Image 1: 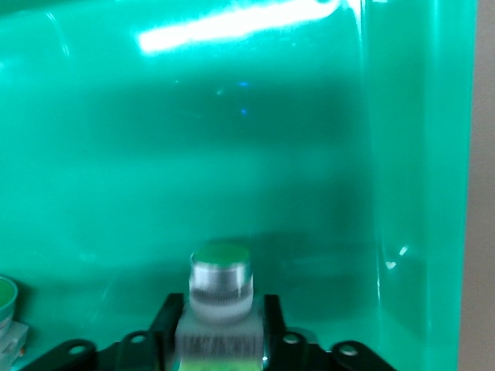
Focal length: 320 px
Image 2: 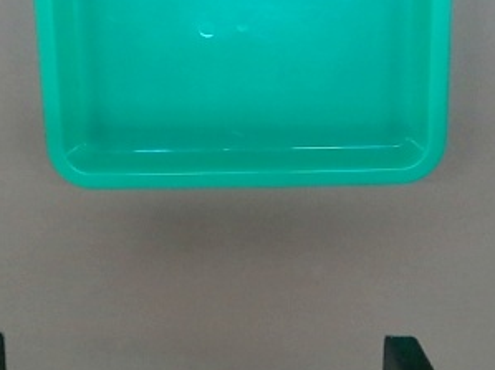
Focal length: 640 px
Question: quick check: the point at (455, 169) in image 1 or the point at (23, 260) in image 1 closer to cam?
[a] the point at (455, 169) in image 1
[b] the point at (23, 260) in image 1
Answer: [a] the point at (455, 169) in image 1

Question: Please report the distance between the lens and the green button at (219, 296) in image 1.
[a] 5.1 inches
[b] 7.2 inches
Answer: [a] 5.1 inches

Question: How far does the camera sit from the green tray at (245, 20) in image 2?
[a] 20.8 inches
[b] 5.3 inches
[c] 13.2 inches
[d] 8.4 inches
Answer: [a] 20.8 inches

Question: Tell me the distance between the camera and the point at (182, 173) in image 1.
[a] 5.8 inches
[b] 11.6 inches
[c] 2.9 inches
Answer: [a] 5.8 inches

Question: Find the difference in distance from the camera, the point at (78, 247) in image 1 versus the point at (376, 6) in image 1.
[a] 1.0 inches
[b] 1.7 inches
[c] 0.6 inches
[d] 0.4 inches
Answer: [b] 1.7 inches

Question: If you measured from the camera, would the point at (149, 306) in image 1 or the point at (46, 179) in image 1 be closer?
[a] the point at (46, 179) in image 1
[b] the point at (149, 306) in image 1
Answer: [a] the point at (46, 179) in image 1

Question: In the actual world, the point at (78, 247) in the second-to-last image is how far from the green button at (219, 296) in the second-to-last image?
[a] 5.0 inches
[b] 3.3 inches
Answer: [b] 3.3 inches

